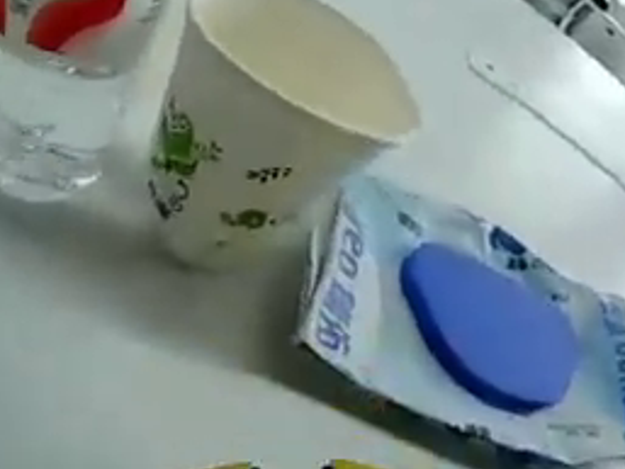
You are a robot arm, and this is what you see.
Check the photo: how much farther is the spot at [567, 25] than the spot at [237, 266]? 109.3 inches
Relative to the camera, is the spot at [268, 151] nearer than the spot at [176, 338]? yes
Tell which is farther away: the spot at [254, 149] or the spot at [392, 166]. the spot at [392, 166]
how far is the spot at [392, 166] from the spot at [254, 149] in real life 6.2 inches
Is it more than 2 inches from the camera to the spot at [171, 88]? yes
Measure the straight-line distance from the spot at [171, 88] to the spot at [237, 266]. 2.7 inches
